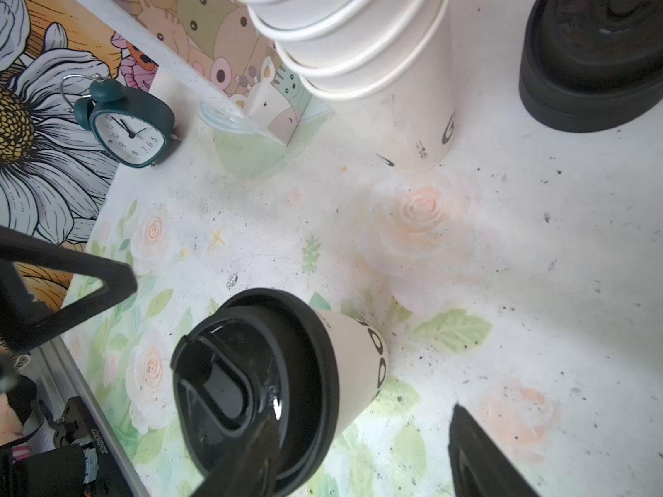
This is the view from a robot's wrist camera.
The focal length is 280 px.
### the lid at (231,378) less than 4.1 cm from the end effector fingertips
no

